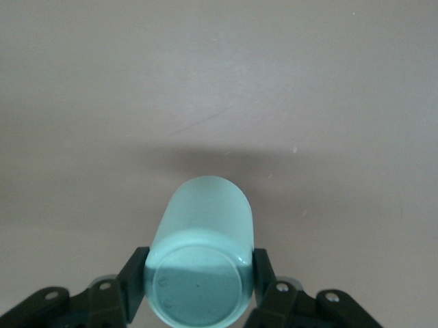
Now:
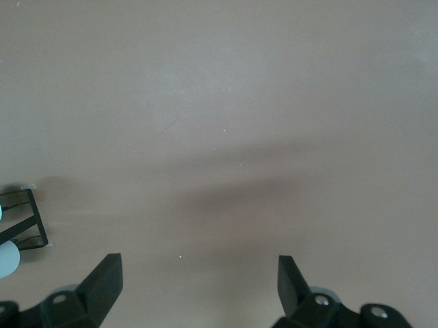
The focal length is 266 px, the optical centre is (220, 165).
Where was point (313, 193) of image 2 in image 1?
[407, 279]
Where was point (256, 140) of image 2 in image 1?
[342, 176]
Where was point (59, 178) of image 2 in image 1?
[0, 164]
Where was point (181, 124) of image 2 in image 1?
[228, 120]
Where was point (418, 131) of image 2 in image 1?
out of view
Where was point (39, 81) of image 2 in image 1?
out of view
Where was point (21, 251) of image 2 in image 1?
out of view
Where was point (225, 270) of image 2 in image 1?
out of view
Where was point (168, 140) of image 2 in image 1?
[199, 142]
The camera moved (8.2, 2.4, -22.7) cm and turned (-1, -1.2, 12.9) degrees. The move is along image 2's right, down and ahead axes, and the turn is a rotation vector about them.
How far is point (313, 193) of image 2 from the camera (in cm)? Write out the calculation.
In image 1: (407, 279)
Lens distortion: small
Without the rotation = (407, 279) rotated by (1, 1.2, -12.9) degrees = (435, 230)
Parallax in x = 435 − 313 = 122 px
Pixels from centre = 435 − 220 = 215 px
Depth = (focal length × move right − pixels from centre × move ahead) ÷ parallax = (266 × 8.2 − 215 × (-22.7)) ÷ 122 = (2181.2 − (-4880.5)) ÷ 122 = 7061.7 ÷ 122 = 57.9 cm
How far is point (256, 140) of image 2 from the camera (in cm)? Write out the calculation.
In image 1: (342, 176)
Lens distortion: small
Without the rotation = (342, 176) rotated by (1, 1.2, -12.9) degrees = (348, 143)
Parallax in x = 348 − 256 = 92 px
Pixels from centre = 348 − 220 = 128 px
Depth = (focal length × move right − pixels from centre × move ahead) ÷ parallax = (266 × 8.2 − 128 × (-22.7)) ÷ 92 = (2181.2 − (-2905.6)) ÷ 92 = 5086.8 ÷ 92 = 55.3 cm
